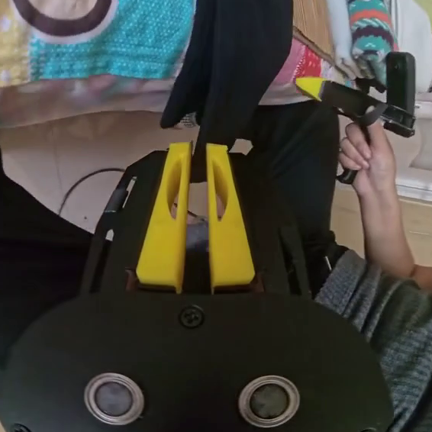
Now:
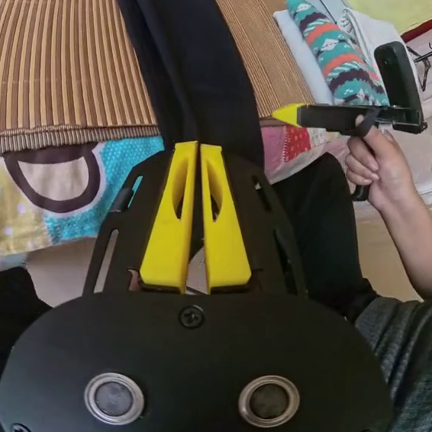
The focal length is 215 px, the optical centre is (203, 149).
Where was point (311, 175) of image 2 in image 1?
[309, 112]
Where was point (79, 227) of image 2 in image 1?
[69, 63]
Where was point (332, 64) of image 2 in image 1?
[362, 14]
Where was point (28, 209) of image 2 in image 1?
[13, 24]
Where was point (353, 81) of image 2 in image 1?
[377, 37]
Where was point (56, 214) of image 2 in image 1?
[46, 36]
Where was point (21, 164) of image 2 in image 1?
out of view
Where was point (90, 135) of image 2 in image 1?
out of view
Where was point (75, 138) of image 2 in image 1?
out of view
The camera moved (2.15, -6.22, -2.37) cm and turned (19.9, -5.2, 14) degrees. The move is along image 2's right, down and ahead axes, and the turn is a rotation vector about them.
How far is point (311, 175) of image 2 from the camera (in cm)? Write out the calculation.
In image 1: (309, 112)
Lens distortion: too large to triangulate
Depth ≈ 54.4 cm
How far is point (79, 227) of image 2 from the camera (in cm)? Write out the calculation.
In image 1: (69, 63)
Lens distortion: too large to triangulate
Depth ≈ 17.4 cm
